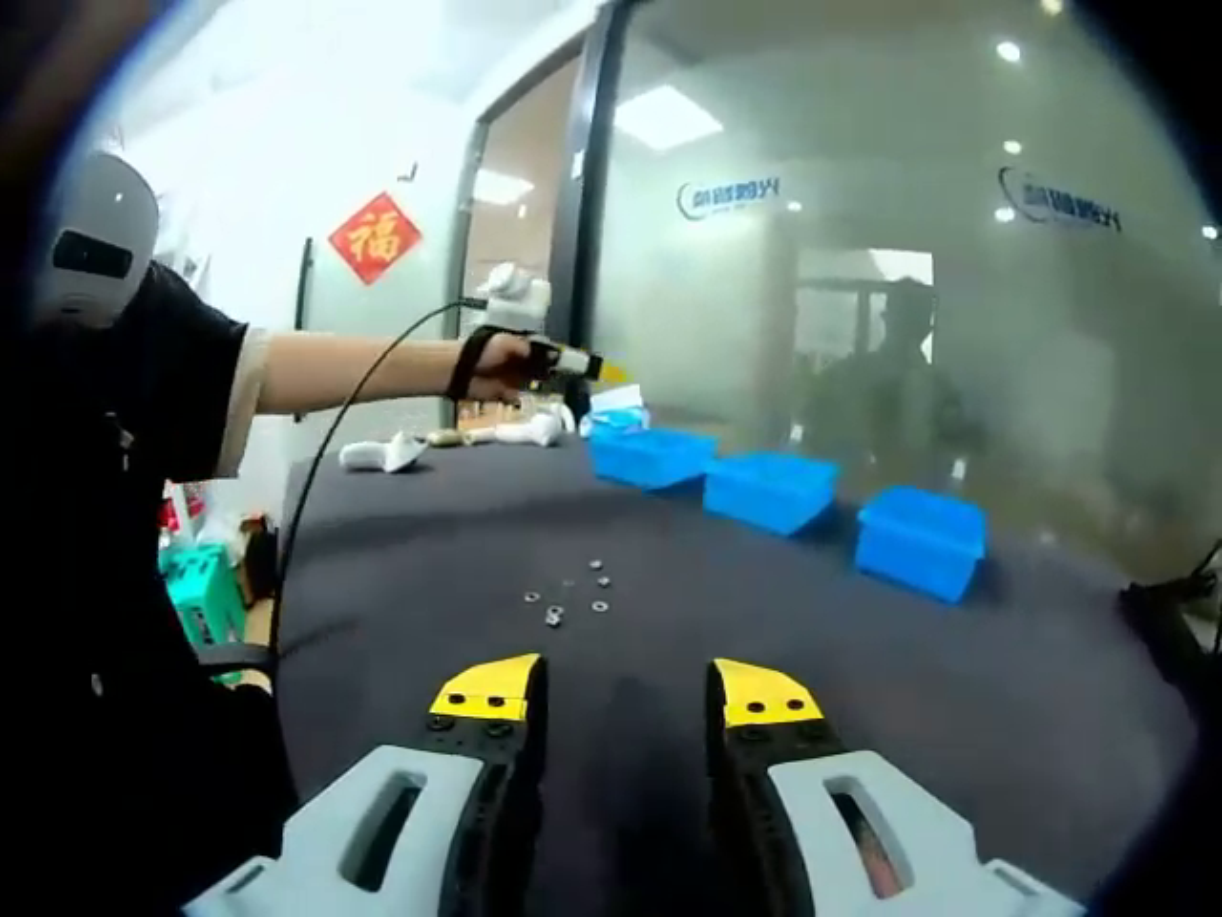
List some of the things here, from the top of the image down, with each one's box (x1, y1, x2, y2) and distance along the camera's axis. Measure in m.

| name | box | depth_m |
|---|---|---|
| blue plastic bin | [590, 430, 716, 489] | 0.507 |
| blue plastic bin | [705, 453, 838, 537] | 0.380 |
| blue plastic bin | [855, 487, 985, 604] | 0.258 |

